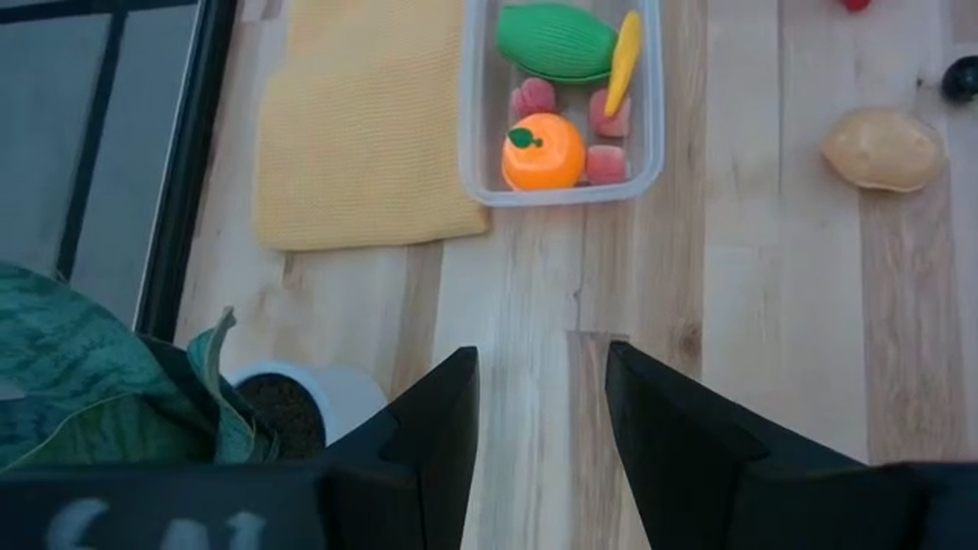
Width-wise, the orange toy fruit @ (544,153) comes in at 5.0 centimeters.
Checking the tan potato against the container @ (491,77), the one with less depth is the tan potato.
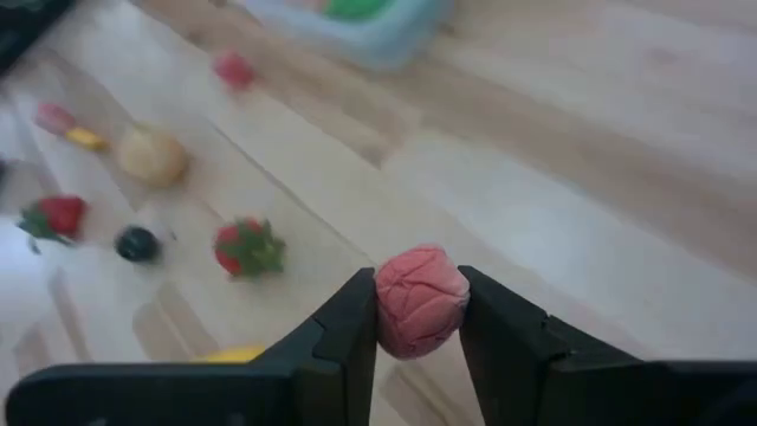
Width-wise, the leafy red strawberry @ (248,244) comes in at 3.7 centimeters.
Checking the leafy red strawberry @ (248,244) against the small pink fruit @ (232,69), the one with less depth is the leafy red strawberry.
